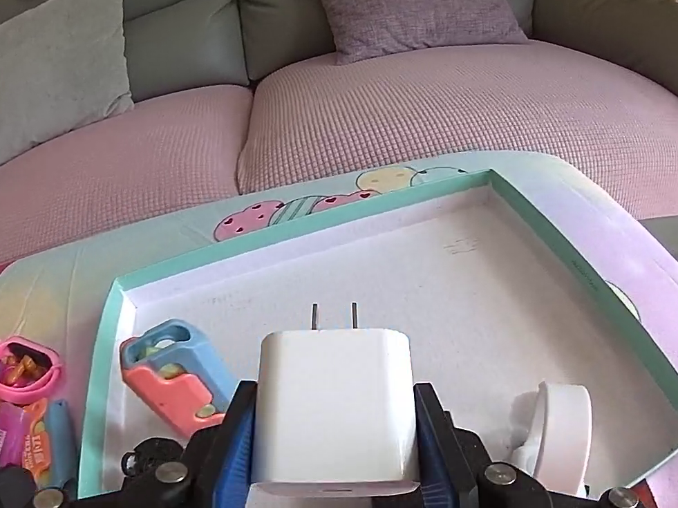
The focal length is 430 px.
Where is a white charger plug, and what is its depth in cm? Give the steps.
Pixel: (336, 393)
Edge pixels: (256, 405), (413, 397)
Apparent size = √((413 − 256)² + (405 − 397)²) = 157 px
Actual size ≈ 4.0 cm
Depth = focal length × actual size ÷ apparent size = 430 × 4.0 ÷ 157 = 11.0 cm
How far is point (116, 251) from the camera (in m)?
0.36
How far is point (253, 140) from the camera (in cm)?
55.9
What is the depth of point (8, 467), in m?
0.11
